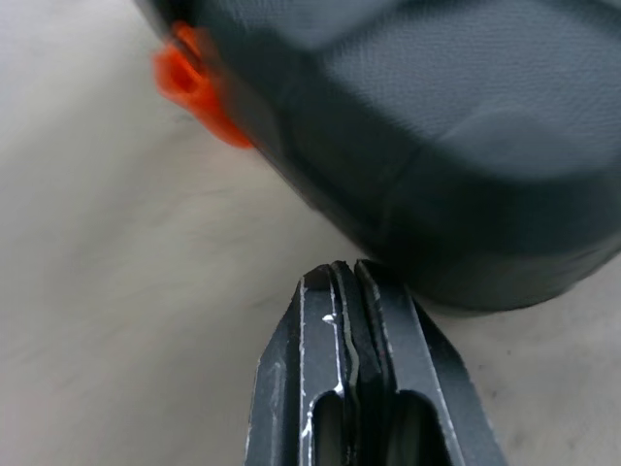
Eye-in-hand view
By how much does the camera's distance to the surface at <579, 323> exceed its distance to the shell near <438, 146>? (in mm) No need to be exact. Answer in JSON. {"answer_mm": 32}
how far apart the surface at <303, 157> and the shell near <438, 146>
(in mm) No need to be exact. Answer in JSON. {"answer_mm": 33}
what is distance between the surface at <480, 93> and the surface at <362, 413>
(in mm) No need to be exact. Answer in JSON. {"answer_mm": 58}
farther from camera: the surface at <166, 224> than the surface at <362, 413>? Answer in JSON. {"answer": true}
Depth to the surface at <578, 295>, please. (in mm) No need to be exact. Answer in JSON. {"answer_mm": 100}
